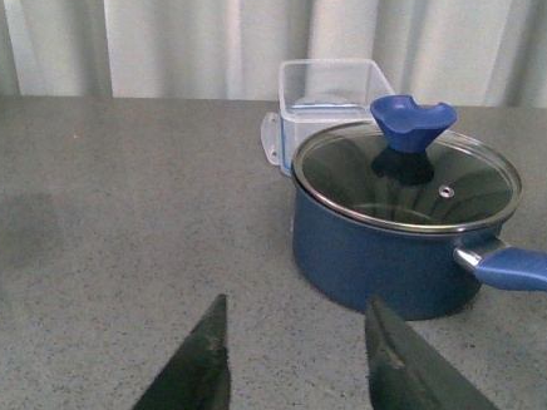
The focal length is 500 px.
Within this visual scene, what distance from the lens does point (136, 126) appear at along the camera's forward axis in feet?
2.230

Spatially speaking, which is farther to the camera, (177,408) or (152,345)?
(152,345)

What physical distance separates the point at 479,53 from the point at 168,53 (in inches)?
18.09

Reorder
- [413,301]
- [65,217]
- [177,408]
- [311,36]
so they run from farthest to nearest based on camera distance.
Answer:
[311,36] → [65,217] → [413,301] → [177,408]

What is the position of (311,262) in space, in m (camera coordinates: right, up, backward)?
(0.029, -0.045, -0.396)

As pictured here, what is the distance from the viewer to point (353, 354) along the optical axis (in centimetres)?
35.0

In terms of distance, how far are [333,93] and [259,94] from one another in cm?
11.4

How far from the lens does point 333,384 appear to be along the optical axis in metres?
0.328

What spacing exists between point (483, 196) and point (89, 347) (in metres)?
0.299

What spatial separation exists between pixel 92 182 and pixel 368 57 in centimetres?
43.2

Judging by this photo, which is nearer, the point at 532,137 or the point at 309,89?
the point at 532,137

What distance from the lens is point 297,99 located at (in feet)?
2.440

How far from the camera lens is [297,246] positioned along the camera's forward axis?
0.413 m

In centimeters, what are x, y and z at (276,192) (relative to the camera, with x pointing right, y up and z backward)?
(0.3, 1.4, -53.5)

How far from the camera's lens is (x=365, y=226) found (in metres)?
0.332

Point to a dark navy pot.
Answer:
(402, 220)

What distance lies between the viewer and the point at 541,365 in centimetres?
35.1

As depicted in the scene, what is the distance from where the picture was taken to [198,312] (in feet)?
1.238
